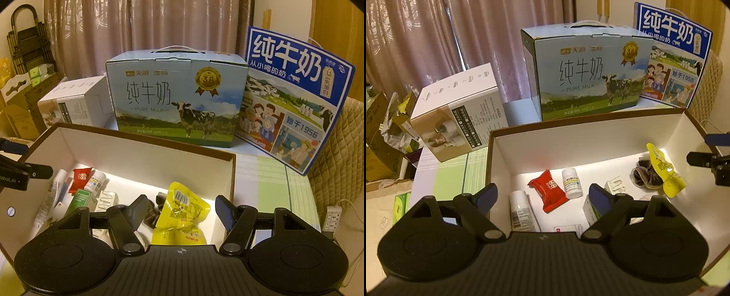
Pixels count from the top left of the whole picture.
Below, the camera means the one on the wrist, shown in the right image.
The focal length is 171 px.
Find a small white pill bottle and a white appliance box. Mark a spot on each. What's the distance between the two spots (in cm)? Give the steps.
Small white pill bottle: pixel (572, 186), depth ≈ 26.3 cm
White appliance box: pixel (461, 116), depth ≈ 28.3 cm
Offset in the image plane ≈ 22.7 cm
Depth offset = 28.3 - 26.3 = 2.0 cm
Total distance = √(offset in the image plane² + depth offset²) = √(22.7² + 2.0²) = 22.8 cm
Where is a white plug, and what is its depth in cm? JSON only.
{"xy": [615, 186], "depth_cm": 23.4}
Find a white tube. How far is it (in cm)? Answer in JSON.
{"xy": [523, 213], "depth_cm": 24.0}
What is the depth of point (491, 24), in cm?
90.8
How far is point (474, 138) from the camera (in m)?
0.332
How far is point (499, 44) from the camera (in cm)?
103.9
